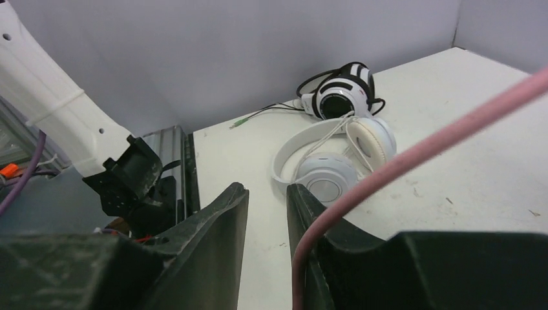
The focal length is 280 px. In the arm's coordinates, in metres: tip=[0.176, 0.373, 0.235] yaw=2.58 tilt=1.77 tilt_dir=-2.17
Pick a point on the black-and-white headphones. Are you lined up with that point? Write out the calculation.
Black-and-white headphones: at (343, 93)
Where the gripper would land if it went straight down: below the image
Gap right in the image ≈ 0.105 m
Gap up in the image ≈ 0.345 m
Image right, in the arm's axes = (cos(yaw), sin(yaw)) = (cos(2.58), sin(2.58)) = (-0.846, 0.533)
Image up, in the arm's axes = (-sin(yaw), cos(yaw)) = (-0.533, -0.846)
Move = gap right × image right + gap up × image up = 0.105 × (-0.846, 0.533) + 0.345 × (-0.533, -0.846) = (-0.273, -0.236) m
New position = tip + move = (0.176, 0.373) + (-0.273, -0.236) = (-0.097, 0.137) m
Distance to move = √((-0.273)² + (-0.236)²) = 0.361 m
Lined up (within 0.02 m)? 0.361 ≥ 0.02, so no
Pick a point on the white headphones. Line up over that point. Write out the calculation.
White headphones: at (326, 172)
Where the gripper would land if it went straight down: below the image
Gap right in the image ≈ 0.047 m
Gap up in the image ≈ 0.173 m
Image right, in the arm's axes = (cos(yaw), sin(yaw)) = (cos(2.58), sin(2.58)) = (-0.846, 0.533)
Image up, in the arm's axes = (-sin(yaw), cos(yaw)) = (-0.533, -0.846)
Move = gap right × image right + gap up × image up = 0.047 × (-0.846, 0.533) + 0.173 × (-0.533, -0.846) = (-0.132, -0.121) m
New position = tip + move = (0.176, 0.373) + (-0.132, -0.121) = (0.044, 0.252) m
Distance to move = √((-0.132)² + (-0.121)²) = 0.179 m
Lined up already (within 0.02 m)? 0.179 ≥ 0.02, so no
